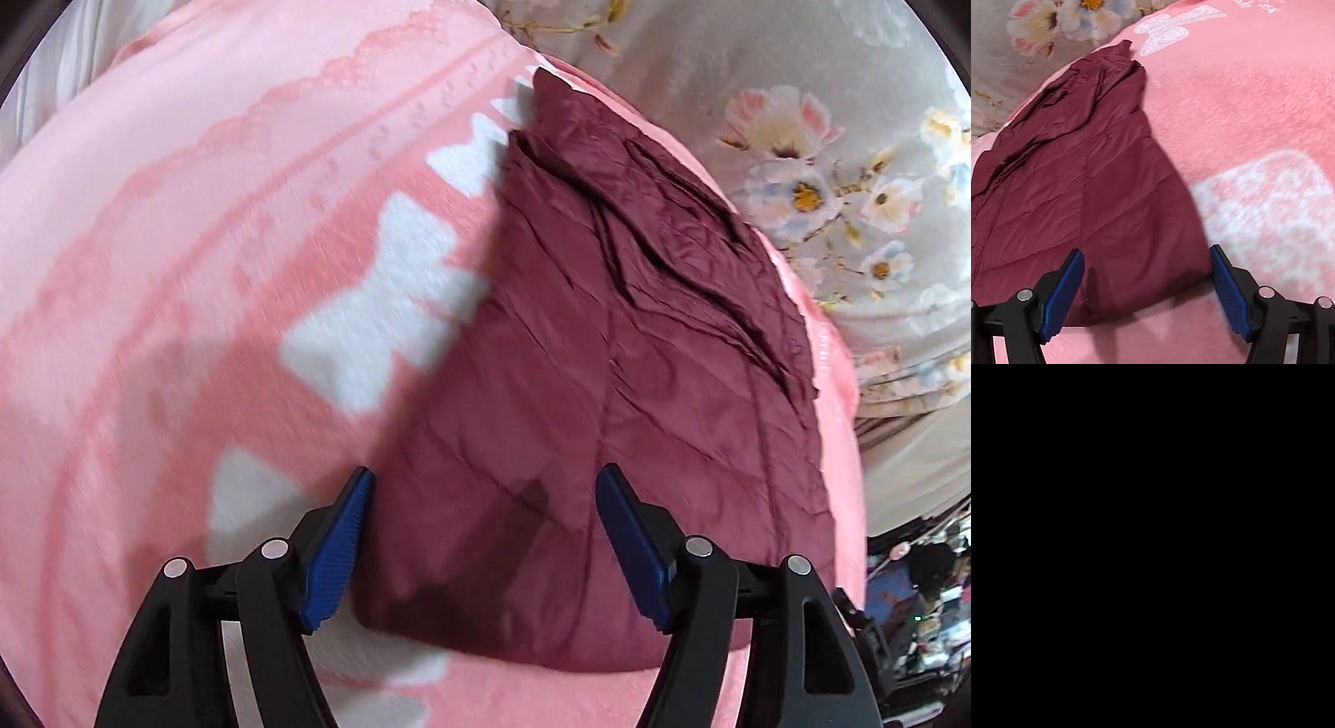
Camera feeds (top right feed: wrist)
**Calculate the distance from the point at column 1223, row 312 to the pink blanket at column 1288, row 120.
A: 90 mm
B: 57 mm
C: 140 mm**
C

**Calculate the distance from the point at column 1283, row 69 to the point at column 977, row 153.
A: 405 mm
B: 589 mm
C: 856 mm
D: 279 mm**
C

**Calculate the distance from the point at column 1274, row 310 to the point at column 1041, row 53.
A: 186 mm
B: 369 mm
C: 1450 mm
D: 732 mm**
D

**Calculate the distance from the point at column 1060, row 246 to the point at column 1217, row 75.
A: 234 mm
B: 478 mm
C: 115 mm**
A

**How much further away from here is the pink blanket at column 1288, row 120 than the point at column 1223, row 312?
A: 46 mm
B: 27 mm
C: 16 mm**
A

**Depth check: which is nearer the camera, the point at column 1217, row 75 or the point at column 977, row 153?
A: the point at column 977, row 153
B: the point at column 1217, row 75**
B

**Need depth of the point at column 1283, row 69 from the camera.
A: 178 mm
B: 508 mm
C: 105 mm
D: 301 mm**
A

